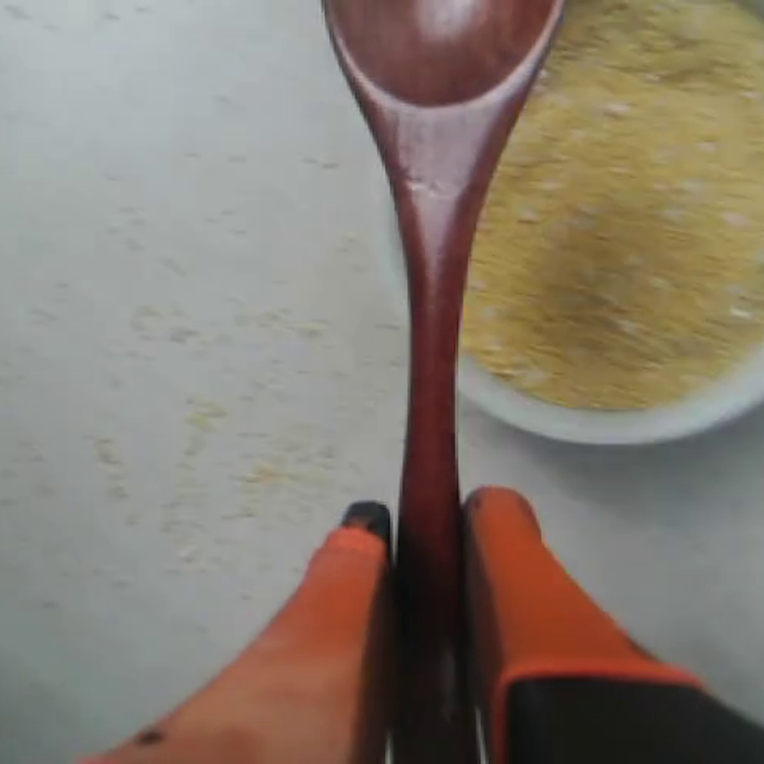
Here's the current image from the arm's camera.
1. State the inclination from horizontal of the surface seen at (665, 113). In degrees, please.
Around 13 degrees.
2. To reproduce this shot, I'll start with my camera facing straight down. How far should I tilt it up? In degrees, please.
Around 6 degrees.
